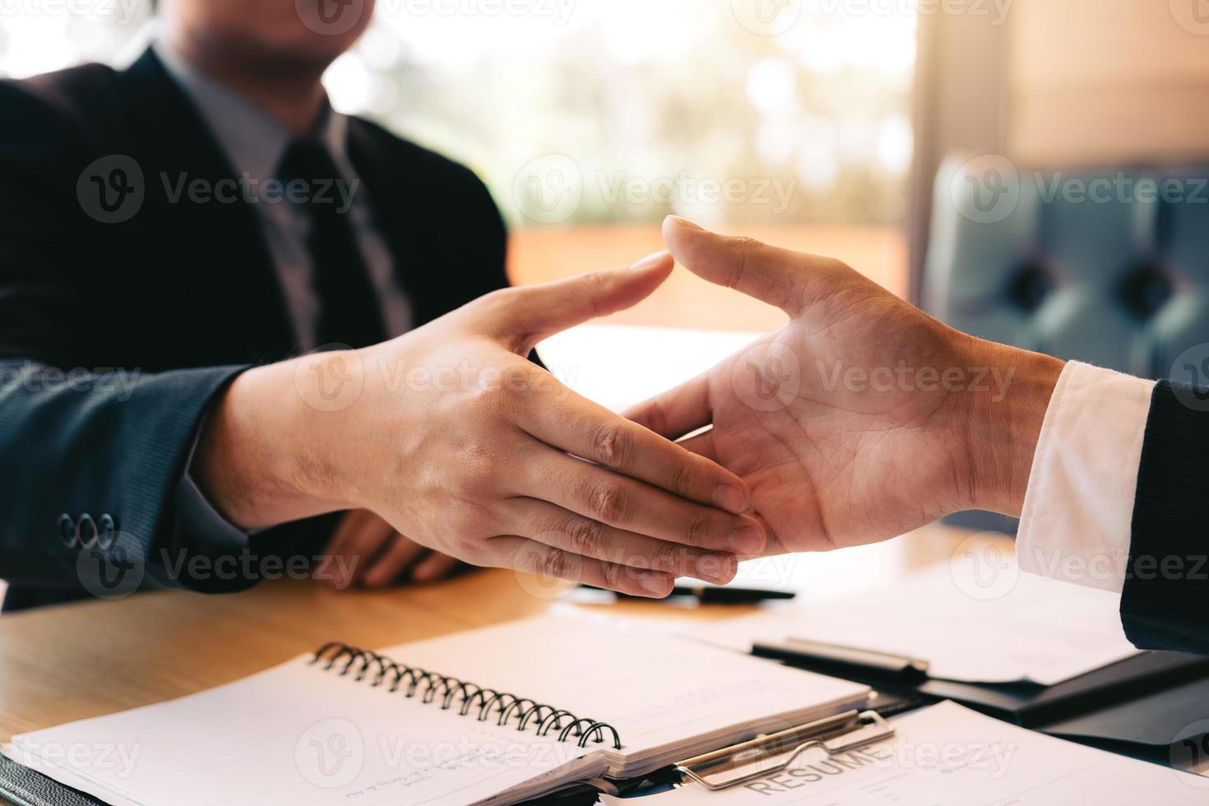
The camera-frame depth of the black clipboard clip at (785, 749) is 49.8 cm.
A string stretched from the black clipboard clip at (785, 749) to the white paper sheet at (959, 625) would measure 16.1 cm.
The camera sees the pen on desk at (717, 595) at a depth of 68.5 cm.
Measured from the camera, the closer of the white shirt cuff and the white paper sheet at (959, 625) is the white shirt cuff.
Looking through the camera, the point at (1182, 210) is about 83.6 cm away.
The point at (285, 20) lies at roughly 83.3 cm from the camera.
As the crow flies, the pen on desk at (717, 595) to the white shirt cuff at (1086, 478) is 20.1 cm.
